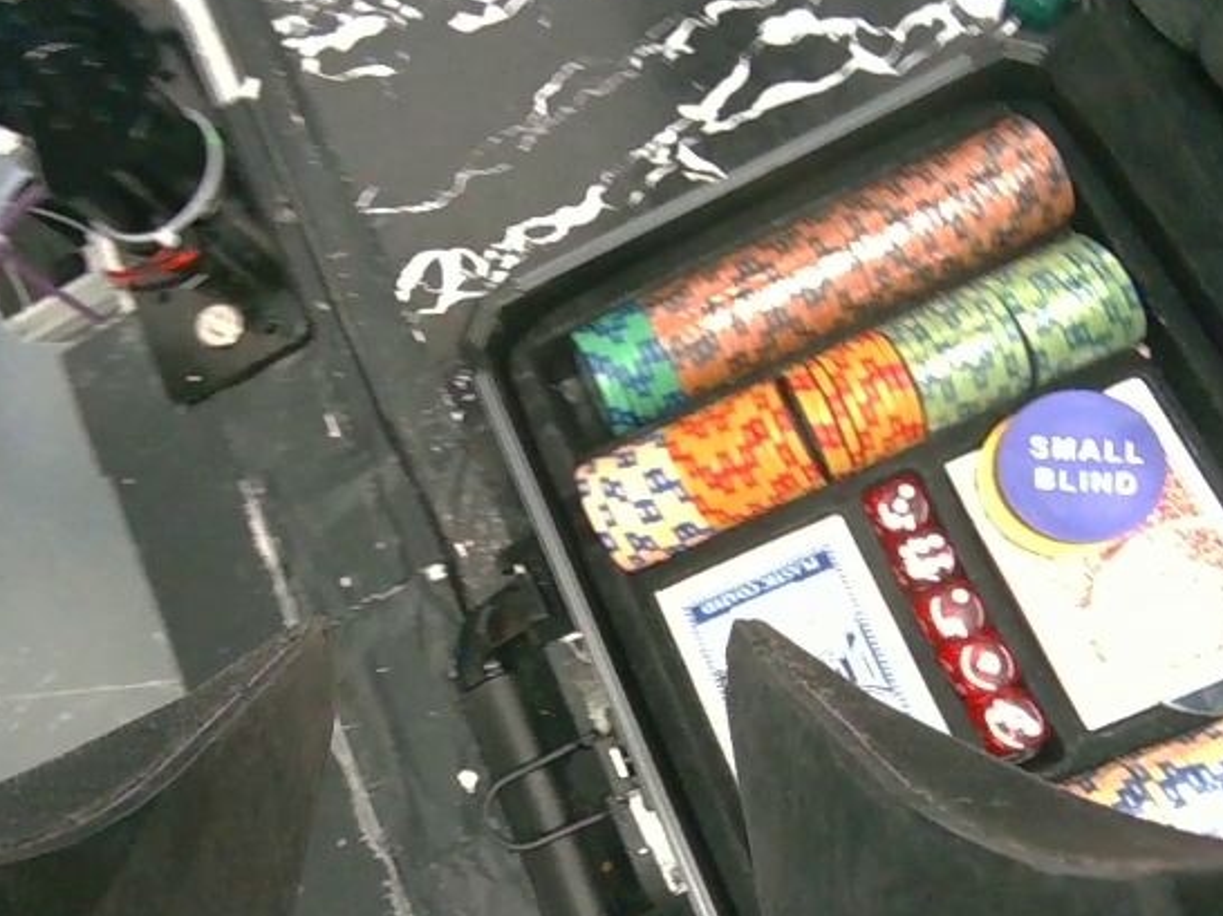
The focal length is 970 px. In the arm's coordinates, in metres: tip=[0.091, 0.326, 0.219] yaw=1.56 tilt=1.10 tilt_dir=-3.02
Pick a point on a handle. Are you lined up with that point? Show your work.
Handle: pixel (563, 796)
Going straight down, the gripper lands at: (658, 680)
Error right in the image ≈ -0.037 m
Error up in the image ≈ -0.037 m
Image right, in the arm's axes = (cos(yaw), sin(yaw)) = (cos(1.56), sin(1.56)) = (0.011, 1.000)
Image up, in the arm's axes = (-sin(yaw), cos(yaw)) = (-1.000, 0.011)
Move = error right × image right + error up × image up = -0.037 × (0.011, 1.000) + (-0.037) × (-1.000, 0.011) = (0.037, -0.037) m
New position = tip + move = (0.091, 0.326) + (0.037, -0.037) = (0.128, 0.289) m
Distance to move = √(0.037² + (-0.037)²) = 0.052 m
Lined up (within 0.02 m)? 0.052 ≥ 0.02, so no
